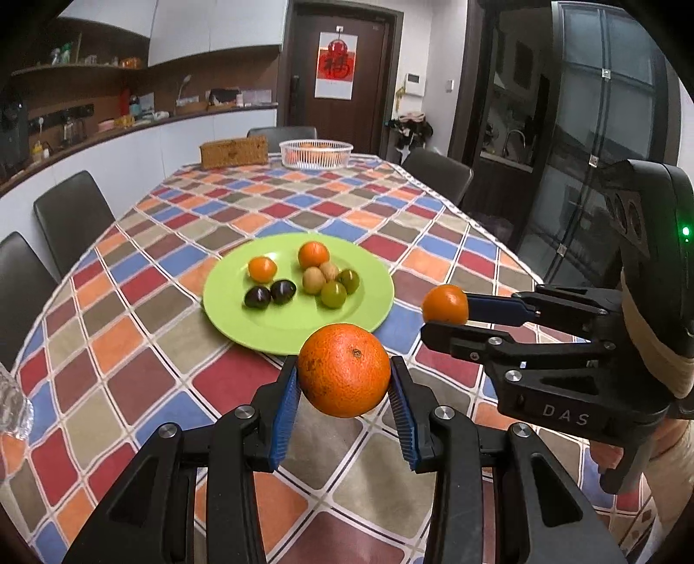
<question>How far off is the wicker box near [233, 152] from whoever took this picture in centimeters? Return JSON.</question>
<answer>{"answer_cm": 79.5}</answer>
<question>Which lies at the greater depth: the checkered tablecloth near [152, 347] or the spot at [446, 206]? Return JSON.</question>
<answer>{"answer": "spot at [446, 206]"}</answer>
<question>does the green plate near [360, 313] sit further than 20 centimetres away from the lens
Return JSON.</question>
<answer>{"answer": true}</answer>
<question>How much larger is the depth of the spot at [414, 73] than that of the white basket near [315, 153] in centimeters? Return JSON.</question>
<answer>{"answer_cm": 88.1}</answer>
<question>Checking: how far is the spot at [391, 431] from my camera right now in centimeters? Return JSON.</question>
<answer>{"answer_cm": 19.0}</answer>
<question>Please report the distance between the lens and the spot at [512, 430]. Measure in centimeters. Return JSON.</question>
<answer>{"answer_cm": 6.4}</answer>
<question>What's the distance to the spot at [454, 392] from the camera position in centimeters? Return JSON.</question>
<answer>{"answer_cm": 22.1}</answer>
